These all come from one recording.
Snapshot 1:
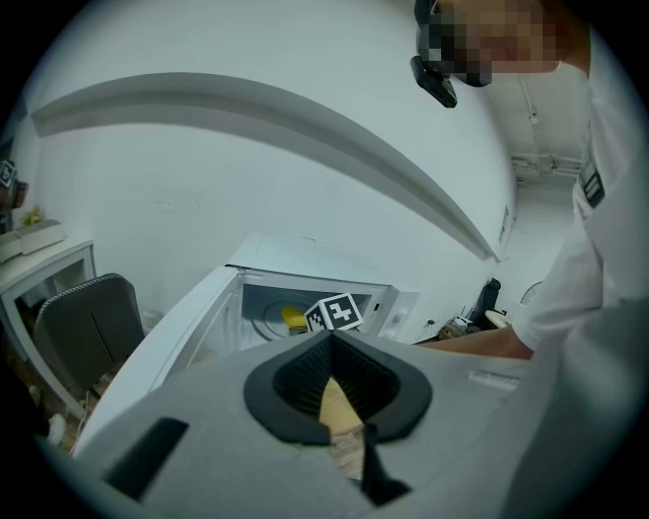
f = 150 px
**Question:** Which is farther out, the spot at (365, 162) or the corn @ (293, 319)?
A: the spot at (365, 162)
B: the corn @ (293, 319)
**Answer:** A

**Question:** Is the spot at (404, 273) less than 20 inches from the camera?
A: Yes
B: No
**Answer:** B

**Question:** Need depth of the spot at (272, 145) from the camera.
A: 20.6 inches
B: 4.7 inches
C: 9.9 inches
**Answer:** A

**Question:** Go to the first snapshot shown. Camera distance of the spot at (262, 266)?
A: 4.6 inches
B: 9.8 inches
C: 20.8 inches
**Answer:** B

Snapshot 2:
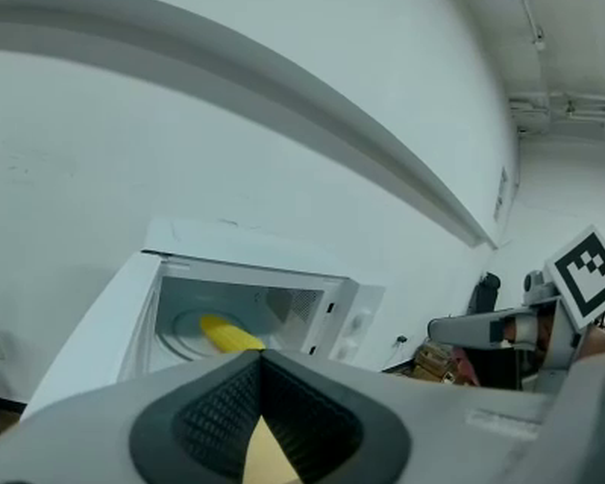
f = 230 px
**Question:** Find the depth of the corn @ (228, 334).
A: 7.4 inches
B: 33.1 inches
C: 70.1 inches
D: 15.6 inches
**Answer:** D

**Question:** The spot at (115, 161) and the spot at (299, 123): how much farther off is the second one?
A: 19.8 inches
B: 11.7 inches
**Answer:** B

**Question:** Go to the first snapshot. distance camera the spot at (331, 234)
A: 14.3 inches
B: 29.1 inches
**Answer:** B

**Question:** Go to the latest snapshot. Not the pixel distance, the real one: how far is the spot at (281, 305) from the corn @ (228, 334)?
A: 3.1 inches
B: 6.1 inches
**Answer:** B

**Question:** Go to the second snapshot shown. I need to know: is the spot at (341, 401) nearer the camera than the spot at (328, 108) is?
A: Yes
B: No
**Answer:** A

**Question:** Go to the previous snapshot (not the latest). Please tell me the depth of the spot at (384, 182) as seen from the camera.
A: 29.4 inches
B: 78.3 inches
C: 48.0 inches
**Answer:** A

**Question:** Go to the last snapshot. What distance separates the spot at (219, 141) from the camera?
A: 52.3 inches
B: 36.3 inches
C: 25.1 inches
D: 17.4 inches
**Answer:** C

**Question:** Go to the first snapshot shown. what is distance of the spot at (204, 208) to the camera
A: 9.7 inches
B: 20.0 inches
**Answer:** B

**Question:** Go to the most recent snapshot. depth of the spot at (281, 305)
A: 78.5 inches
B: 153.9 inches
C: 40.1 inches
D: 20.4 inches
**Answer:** D

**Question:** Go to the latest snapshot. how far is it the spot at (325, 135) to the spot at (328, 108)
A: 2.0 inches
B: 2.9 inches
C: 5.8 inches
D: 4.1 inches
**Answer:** D

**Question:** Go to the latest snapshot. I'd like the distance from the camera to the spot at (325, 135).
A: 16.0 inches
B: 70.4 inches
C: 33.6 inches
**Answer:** C

